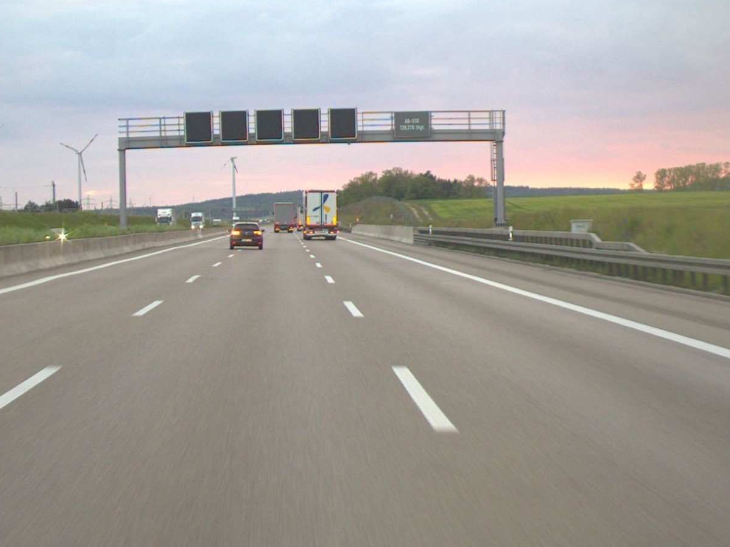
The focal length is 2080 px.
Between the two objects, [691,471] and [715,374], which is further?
[715,374]

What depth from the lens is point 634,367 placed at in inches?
846

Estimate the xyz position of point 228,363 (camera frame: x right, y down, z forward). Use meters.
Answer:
(-1.43, 0.93, 21.76)

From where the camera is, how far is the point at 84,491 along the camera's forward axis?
37.8 ft

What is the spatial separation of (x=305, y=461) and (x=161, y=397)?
4.58m

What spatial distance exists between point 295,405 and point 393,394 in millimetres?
1355

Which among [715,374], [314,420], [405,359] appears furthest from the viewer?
[405,359]

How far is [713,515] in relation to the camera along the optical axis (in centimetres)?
1083

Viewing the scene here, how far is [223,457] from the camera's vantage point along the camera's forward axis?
1331 cm

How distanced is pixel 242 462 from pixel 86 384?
6.13m

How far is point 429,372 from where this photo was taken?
2061cm

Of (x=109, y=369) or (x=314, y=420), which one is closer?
(x=314, y=420)

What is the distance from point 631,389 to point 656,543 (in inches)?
350

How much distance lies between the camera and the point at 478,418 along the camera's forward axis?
15969 millimetres

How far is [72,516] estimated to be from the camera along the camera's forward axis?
34.8 ft

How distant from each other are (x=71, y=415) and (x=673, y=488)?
561 centimetres

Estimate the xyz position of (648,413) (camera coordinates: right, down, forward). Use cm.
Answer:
(222, 109, 1644)

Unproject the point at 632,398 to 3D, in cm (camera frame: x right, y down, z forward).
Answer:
(228, 106, 1792)

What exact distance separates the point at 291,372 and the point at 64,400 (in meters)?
3.42

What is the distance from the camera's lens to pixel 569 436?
581 inches

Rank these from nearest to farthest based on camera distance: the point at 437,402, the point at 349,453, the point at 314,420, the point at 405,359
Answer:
the point at 349,453 → the point at 314,420 → the point at 437,402 → the point at 405,359

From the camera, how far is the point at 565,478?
1229cm

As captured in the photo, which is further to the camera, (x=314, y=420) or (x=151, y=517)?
(x=314, y=420)
